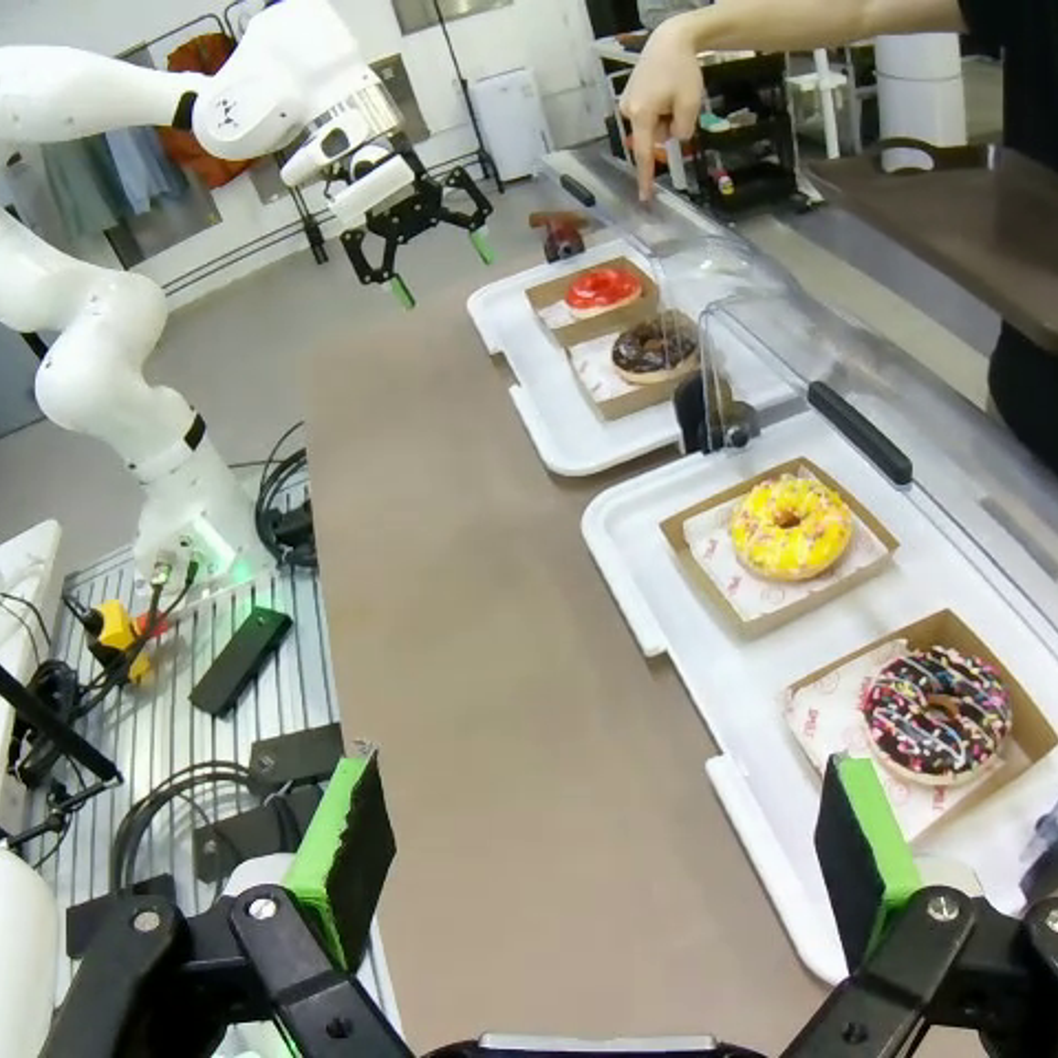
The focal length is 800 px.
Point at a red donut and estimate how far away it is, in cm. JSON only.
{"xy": [607, 287], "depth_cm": 93.3}
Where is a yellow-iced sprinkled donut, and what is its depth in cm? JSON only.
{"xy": [792, 527], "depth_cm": 59.3}
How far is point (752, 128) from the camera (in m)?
2.85
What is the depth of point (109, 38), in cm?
272.3
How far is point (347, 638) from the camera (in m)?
0.68
